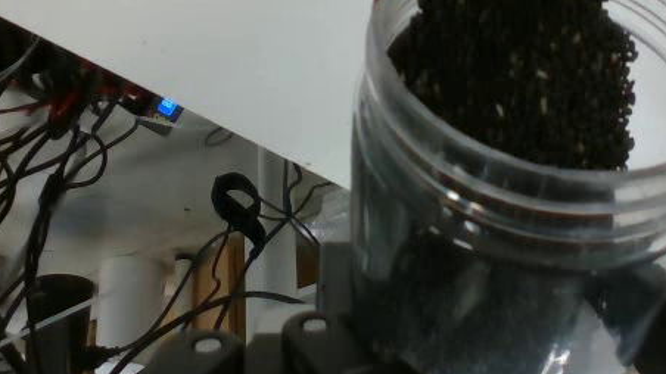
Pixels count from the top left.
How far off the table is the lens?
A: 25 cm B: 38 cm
A
